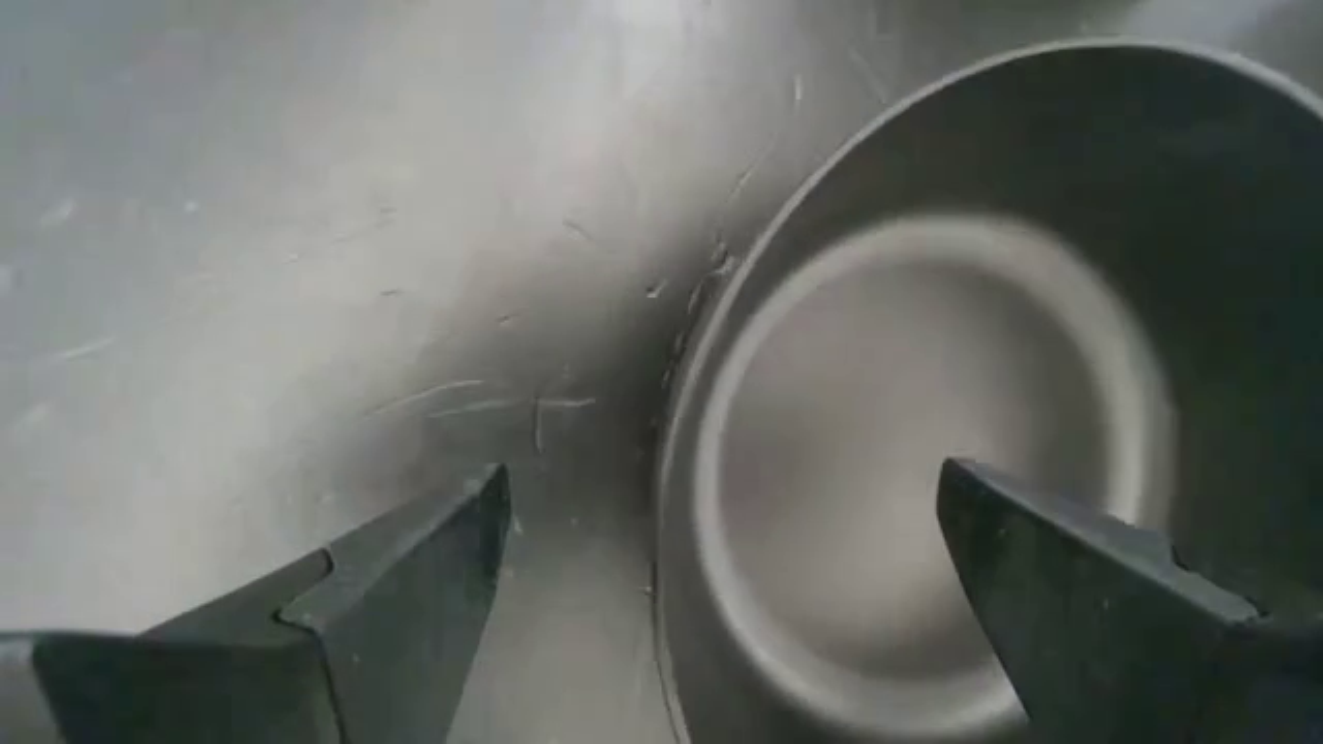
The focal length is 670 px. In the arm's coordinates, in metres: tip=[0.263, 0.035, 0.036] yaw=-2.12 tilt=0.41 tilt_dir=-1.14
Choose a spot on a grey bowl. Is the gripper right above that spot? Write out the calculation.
Grey bowl: pixel (1022, 298)
Spot straight below the gripper: (662, 458)
Error right in the image: about 0.098 m
Error up in the image: about 0.039 m
Image right, in the arm's axes = (cos(yaw), sin(yaw)) = (cos(-2.12), sin(-2.12)) = (-0.522, -0.853)
Image up, in the arm's axes = (-sin(yaw), cos(yaw)) = (0.853, -0.522)
Move = error right * image right + error up * image up = 0.098 * (-0.522, -0.853) + 0.039 * (0.853, -0.522) = (-0.018, -0.104) m
Target = tip + move = (0.263, 0.035) + (-0.018, -0.104) = (0.245, -0.069) m
Distance to move = sqrt((-0.018)^2 + (-0.104)^2) = 0.106 m
Lined up (within 0.02 m)? 0.106 >= 0.02, so no
